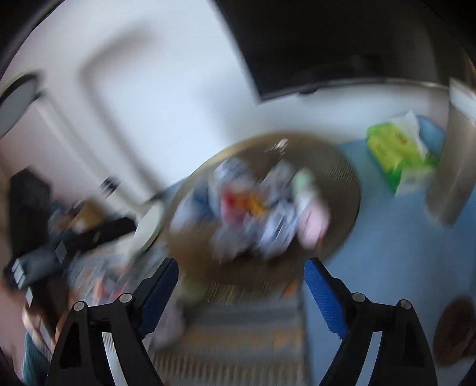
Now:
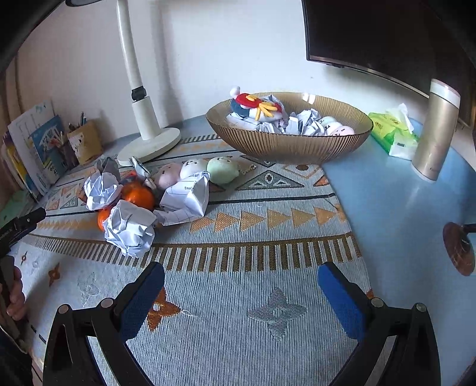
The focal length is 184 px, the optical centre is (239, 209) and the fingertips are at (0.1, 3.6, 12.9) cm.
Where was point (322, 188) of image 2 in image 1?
[287, 302]
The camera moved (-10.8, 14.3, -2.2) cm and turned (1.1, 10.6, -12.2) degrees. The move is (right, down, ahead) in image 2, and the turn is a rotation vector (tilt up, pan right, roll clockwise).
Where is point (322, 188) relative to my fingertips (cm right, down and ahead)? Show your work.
In image 1: (287, 302)
Lens distortion: too large to triangulate
Depth by eye ≈ 21.5 cm
Right of the camera ≈ 10.4 cm
Down from the camera ≈ -2.6 cm
From the fingertips = (right, down, depth) − fingertips = (10.4, -2.6, 21.5) − (0.1, 3.6, 12.9) = (10.3, -6.2, 8.6) cm
Between the fingers? no
